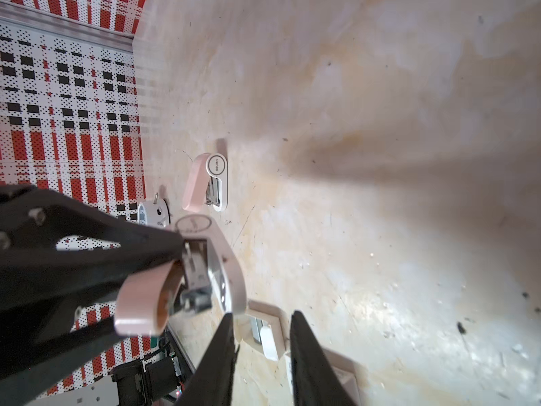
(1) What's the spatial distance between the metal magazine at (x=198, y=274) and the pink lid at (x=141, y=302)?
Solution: 24mm
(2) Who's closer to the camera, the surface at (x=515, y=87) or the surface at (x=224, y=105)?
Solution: the surface at (x=515, y=87)
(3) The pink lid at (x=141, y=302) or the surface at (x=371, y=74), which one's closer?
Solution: the pink lid at (x=141, y=302)
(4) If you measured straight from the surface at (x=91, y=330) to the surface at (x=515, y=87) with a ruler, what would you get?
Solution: 193mm
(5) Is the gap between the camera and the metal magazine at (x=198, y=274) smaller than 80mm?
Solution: no
